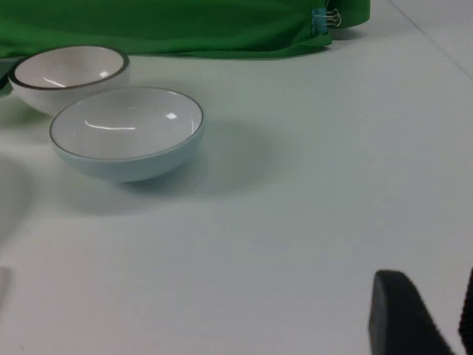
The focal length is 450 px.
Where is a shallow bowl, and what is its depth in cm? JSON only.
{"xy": [127, 133], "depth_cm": 44.3}
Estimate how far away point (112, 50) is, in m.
0.47
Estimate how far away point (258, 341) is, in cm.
26.2
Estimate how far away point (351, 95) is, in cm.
52.5
